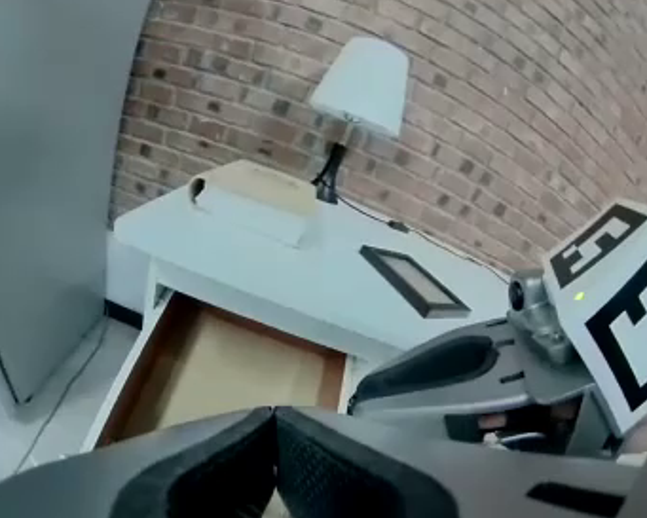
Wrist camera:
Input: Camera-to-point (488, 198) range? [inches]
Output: It's about 34.2 inches away.
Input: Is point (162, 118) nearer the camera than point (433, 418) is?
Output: No
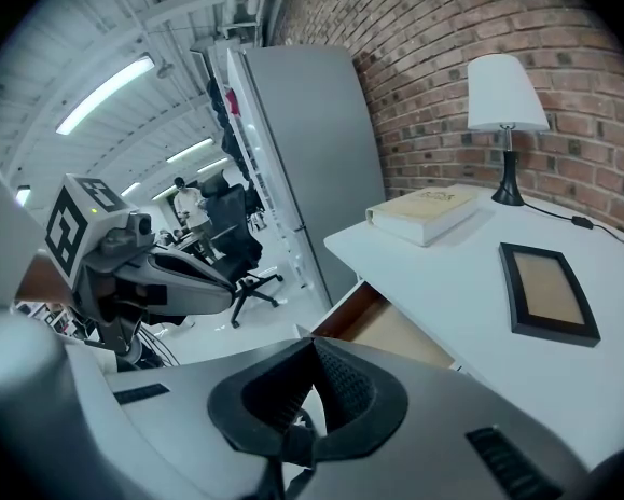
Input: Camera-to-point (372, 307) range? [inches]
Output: It's about 17.6 inches away.
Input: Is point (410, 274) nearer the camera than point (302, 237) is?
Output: Yes
